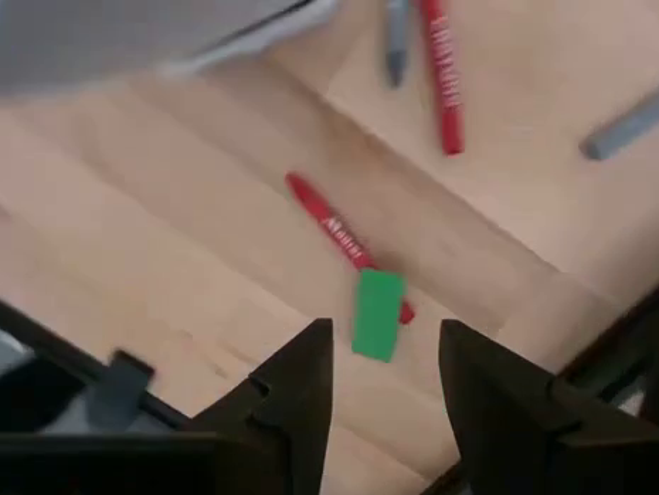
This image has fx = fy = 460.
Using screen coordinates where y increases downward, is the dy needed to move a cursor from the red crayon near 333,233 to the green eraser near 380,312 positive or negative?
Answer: positive
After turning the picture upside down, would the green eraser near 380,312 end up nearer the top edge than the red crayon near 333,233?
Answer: yes
